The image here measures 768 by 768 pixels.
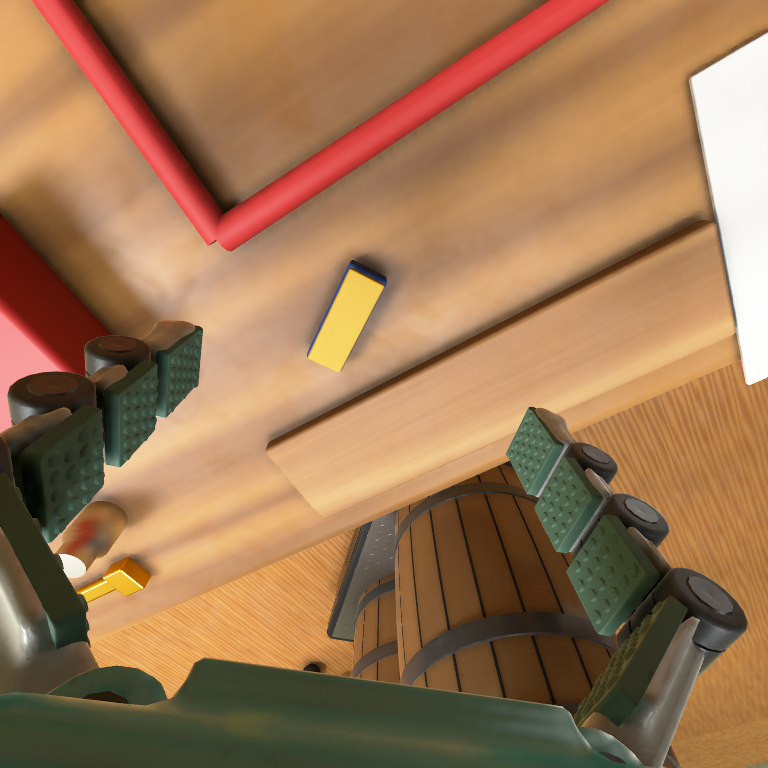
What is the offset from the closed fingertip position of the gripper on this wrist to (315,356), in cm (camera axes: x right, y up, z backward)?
(-3.2, 1.9, -8.2)

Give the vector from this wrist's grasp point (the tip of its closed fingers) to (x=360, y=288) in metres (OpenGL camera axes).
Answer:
(-0.006, 0.053, -0.065)

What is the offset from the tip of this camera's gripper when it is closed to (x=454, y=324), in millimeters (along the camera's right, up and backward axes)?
(47, 38, -92)

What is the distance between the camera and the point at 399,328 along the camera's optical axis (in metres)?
0.242

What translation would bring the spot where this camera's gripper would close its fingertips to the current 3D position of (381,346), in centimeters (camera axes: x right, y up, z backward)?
(0.5, 2.6, -9.7)

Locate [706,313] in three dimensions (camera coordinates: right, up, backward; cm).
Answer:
(17.7, 3.9, -22.8)

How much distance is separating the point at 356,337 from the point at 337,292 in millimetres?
26

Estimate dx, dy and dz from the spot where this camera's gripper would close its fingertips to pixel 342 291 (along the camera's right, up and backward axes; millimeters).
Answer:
(-15, 52, -66)

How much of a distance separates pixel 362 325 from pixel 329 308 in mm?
20

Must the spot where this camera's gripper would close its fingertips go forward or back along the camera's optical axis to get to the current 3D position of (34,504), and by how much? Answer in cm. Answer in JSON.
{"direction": "back", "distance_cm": 7.2}

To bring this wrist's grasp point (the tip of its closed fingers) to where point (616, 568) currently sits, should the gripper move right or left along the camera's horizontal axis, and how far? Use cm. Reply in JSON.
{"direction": "right", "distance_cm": 6.0}

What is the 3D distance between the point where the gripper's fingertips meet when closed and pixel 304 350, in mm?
109

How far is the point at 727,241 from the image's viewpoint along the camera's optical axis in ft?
0.718

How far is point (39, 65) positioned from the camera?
0.604 ft

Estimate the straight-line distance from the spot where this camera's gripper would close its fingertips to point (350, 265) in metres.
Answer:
0.092

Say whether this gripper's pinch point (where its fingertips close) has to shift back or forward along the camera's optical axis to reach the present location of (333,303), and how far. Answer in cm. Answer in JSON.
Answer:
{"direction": "forward", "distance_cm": 6.9}

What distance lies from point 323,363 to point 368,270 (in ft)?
0.186

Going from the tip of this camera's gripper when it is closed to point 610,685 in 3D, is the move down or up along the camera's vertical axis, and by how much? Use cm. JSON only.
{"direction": "down", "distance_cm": 4.4}

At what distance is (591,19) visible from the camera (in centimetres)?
18.0

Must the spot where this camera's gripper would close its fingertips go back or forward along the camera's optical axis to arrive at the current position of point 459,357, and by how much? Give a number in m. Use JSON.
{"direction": "forward", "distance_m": 0.088}
